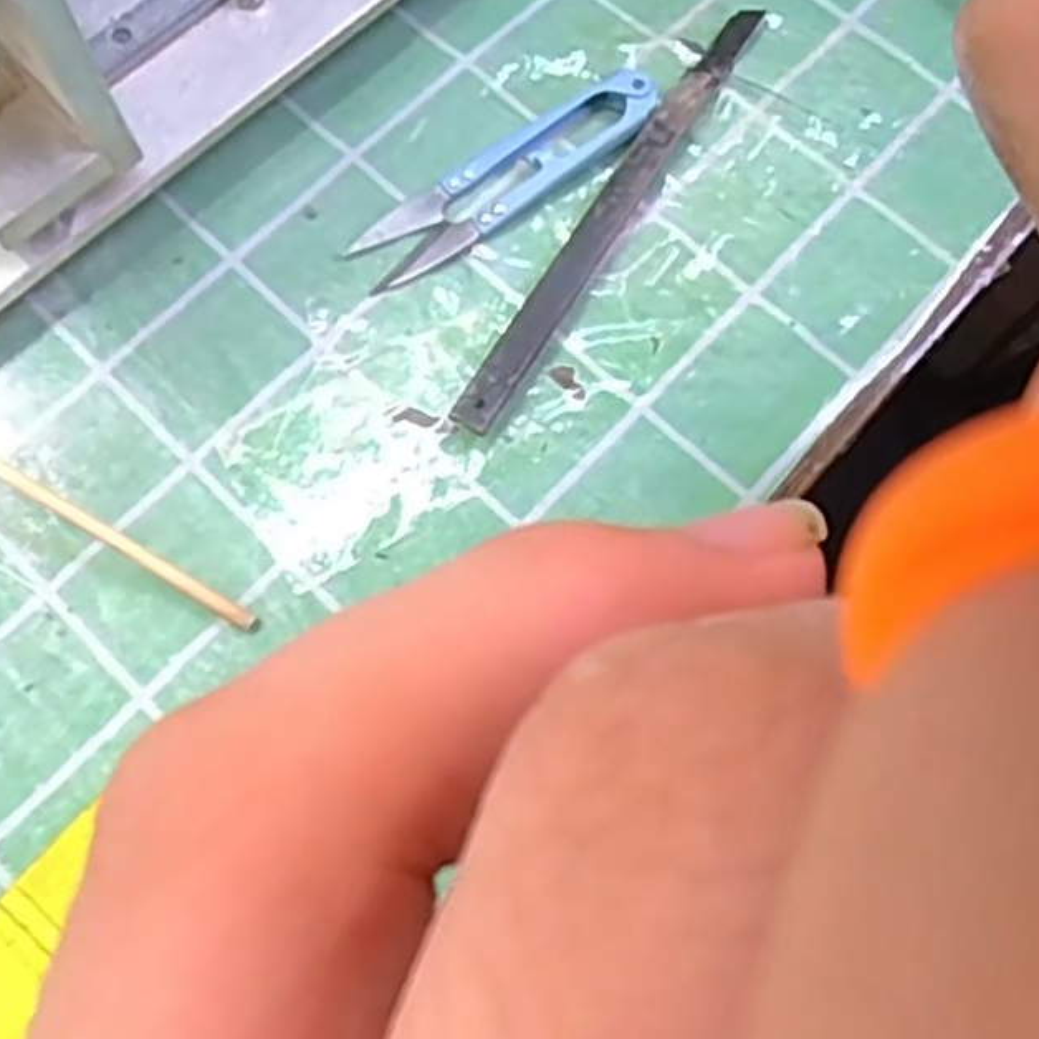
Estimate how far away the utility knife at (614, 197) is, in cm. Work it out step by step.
Edge pixels: (751, 9), (467, 429)
Real span across the line of sight ≈ 14.8 cm
Span in pixels = √((751 - 467)² + (429 - 9)²) = 507 px
Focal length ≈ 1090 px
Depth = focal length · real span / span in pixels = 1090 · 14.8 / 507 = 31.8 cm
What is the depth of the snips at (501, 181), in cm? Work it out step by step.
Edge pixels: (348, 258), (640, 73)
Real span across the line of sight ≈ 10.1 cm
Span in pixels = √((640 - 348)² + (258 - 73)²) = 346 px
Depth = focal length · real span / span in pixels = 1090 · 10.1 / 346 = 31.8 cm
